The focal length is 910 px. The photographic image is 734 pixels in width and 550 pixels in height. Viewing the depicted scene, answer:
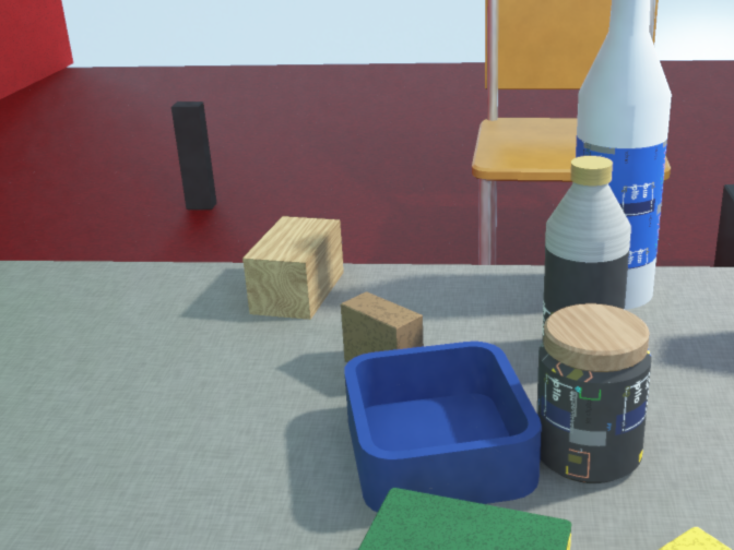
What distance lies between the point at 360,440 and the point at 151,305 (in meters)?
0.357

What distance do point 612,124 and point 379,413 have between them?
0.301 metres

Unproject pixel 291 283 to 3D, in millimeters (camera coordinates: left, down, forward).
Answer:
(67, 7, 804)

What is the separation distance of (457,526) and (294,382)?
250 millimetres

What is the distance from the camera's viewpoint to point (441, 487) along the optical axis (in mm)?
565

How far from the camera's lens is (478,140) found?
7.237 ft

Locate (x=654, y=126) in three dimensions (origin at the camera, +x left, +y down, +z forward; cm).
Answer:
(-23.5, -12.2, 73.1)

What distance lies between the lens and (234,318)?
826 millimetres

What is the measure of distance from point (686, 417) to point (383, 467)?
0.239 m

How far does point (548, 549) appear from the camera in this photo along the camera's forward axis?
481mm

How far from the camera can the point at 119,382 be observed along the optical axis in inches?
28.99

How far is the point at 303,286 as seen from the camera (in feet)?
2.631

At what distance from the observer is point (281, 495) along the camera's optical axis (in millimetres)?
596

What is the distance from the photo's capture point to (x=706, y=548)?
48.8 cm

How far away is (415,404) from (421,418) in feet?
0.063

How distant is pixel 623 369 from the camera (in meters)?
0.550

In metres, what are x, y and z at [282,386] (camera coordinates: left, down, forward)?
(0.066, 0.088, 0.716)
